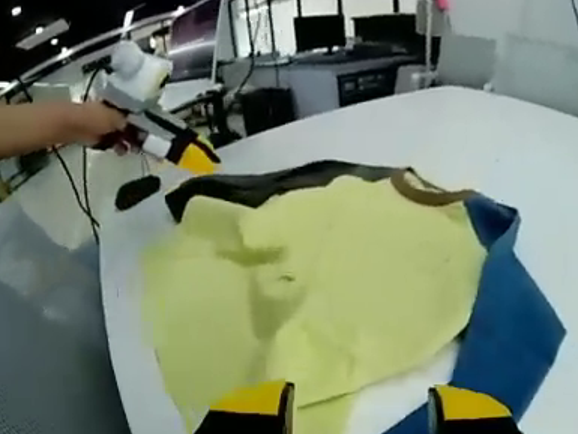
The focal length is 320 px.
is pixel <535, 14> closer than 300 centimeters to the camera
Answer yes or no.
yes

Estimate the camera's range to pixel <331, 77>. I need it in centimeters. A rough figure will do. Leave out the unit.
215

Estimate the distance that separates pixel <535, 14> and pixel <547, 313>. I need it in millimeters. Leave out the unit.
2706

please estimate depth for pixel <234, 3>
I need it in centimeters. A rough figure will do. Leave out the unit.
562

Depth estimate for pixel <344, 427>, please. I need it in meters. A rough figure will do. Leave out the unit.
0.17

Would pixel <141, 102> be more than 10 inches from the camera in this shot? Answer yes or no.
yes

